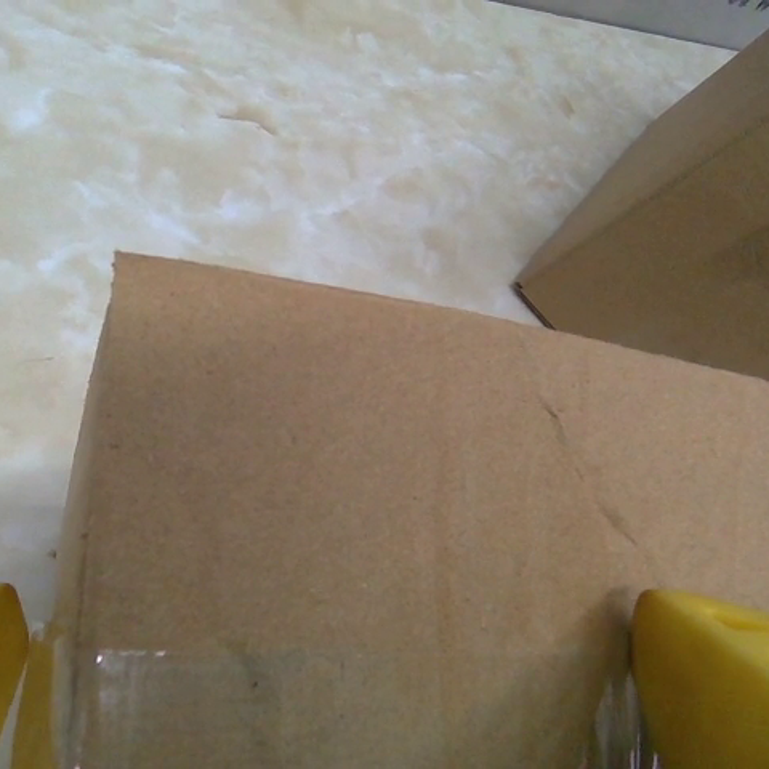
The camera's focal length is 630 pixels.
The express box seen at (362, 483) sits 26 millimeters from the gripper's fingertips.
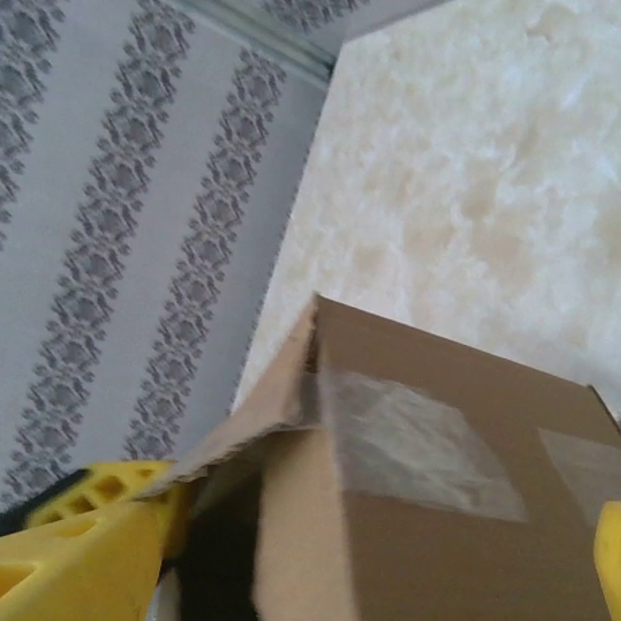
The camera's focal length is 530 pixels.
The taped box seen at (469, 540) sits 77 millimeters from the gripper's fingertips.
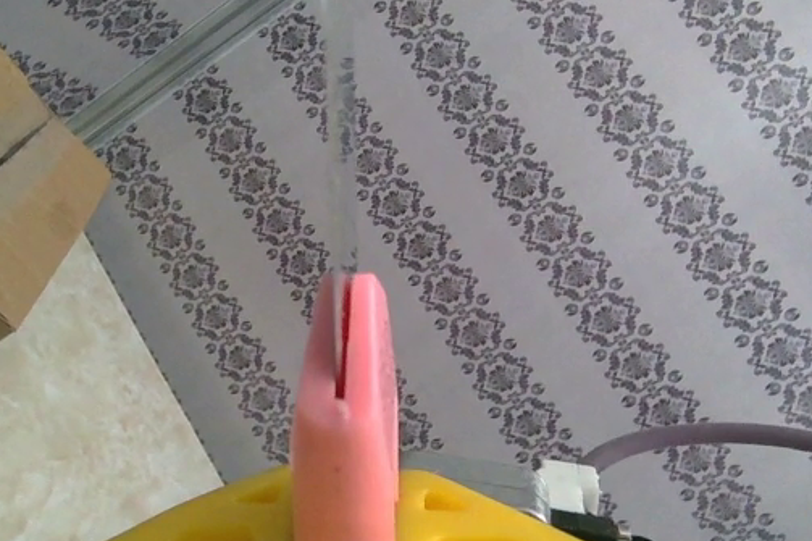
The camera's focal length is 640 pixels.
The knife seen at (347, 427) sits 42 millimeters from the gripper's fingertips.
